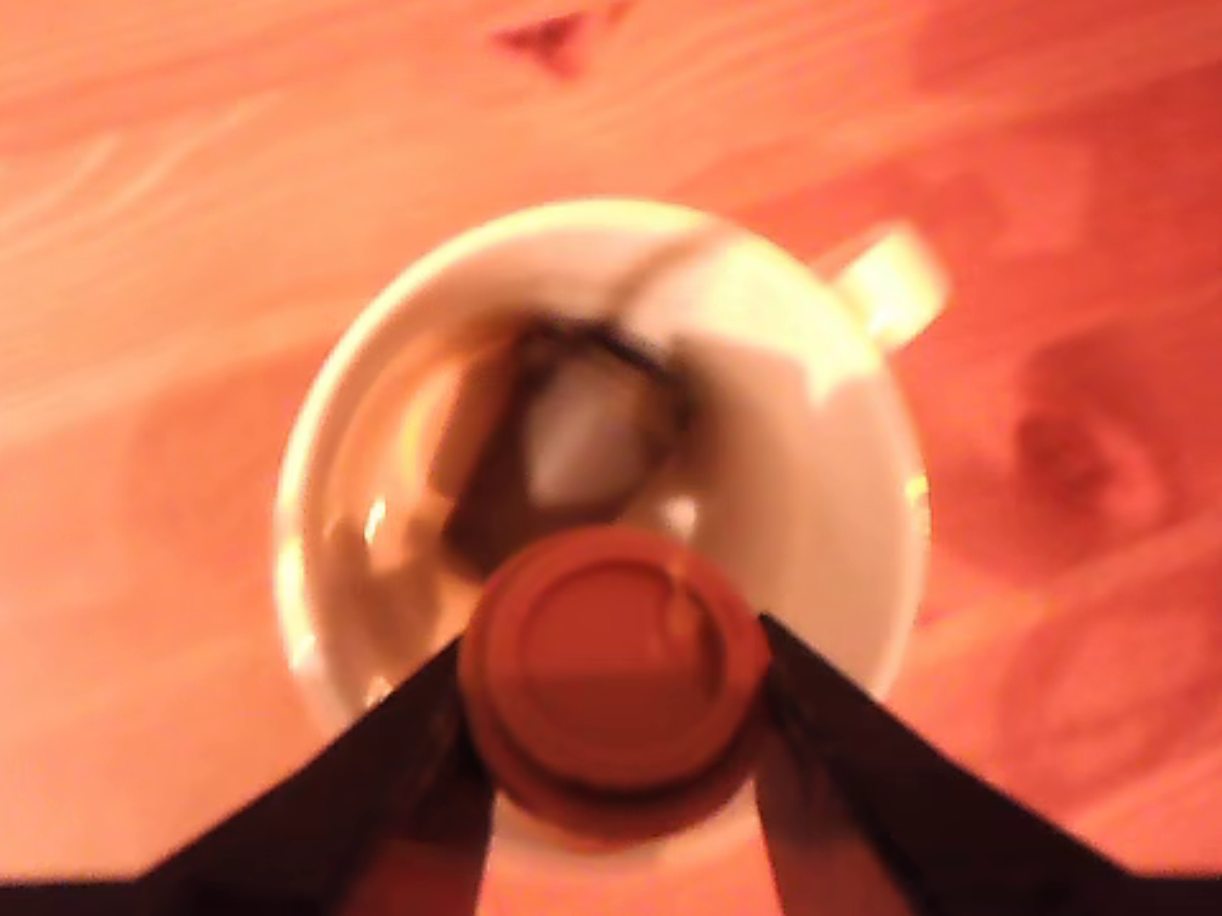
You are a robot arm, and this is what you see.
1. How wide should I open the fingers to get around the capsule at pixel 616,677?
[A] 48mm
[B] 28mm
B
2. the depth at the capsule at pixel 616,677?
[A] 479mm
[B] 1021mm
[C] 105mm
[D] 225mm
C
